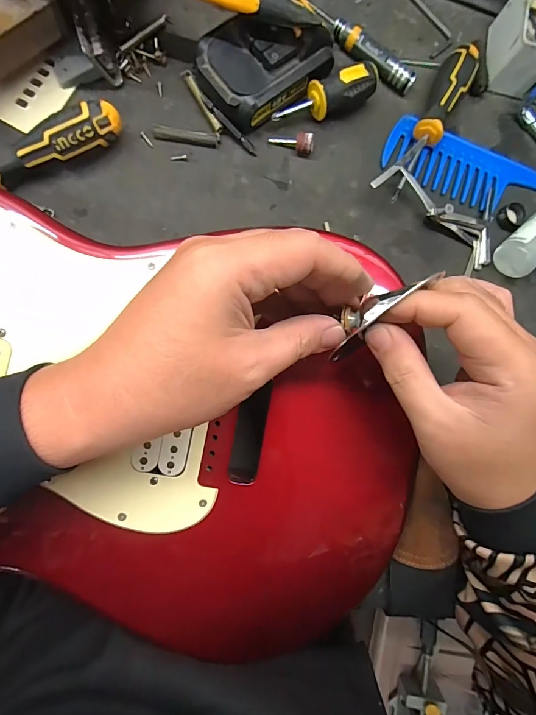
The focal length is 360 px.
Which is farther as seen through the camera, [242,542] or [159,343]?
[242,542]

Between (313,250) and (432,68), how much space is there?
1.074ft

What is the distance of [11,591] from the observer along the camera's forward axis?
35.7cm

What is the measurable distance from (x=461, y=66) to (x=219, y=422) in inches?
14.76

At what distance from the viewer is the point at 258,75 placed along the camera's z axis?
0.296 metres

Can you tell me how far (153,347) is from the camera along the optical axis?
0.158 m

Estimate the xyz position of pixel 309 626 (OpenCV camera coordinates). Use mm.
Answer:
(30, 194, 261)

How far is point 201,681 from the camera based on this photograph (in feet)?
0.700

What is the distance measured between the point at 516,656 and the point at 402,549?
9.4 centimetres

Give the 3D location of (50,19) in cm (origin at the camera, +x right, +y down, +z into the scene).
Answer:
(-15.9, -24.7, 26.6)

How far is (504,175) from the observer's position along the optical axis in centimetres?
34.5

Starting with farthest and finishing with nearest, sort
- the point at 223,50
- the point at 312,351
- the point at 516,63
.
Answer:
1. the point at 516,63
2. the point at 223,50
3. the point at 312,351

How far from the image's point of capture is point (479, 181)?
34.5 centimetres

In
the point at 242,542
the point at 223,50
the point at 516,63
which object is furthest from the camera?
the point at 516,63

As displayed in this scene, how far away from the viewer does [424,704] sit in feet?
2.071

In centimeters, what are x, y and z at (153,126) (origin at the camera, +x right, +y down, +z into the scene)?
(-9.8, -19.7, 31.0)

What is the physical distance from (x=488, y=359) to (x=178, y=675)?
252 millimetres

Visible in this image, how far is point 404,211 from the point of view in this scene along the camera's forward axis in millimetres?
336

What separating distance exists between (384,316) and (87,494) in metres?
0.217

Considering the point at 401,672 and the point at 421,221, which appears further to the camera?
the point at 401,672

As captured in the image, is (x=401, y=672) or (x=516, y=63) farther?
(x=401, y=672)

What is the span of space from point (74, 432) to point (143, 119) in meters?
0.278

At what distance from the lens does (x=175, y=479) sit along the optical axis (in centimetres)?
24.6
